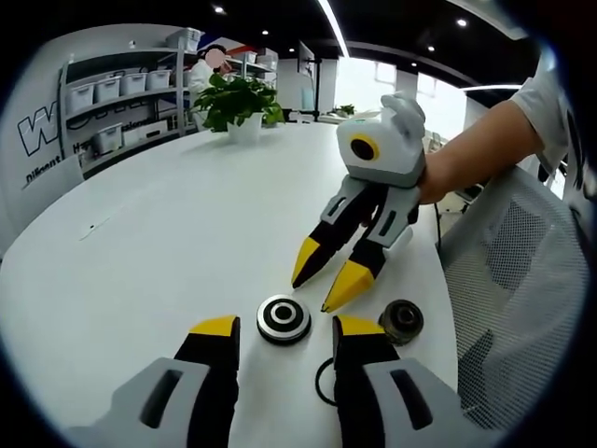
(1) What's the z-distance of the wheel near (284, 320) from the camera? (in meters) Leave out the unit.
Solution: 0.139
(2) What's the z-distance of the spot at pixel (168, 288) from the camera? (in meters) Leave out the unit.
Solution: 0.171
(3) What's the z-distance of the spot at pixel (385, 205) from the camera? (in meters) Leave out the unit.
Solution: 0.163
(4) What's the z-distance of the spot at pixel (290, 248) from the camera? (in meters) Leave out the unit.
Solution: 0.236
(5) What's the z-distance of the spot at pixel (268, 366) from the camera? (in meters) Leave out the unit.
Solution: 0.123
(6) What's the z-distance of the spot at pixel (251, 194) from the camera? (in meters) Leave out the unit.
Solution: 0.351
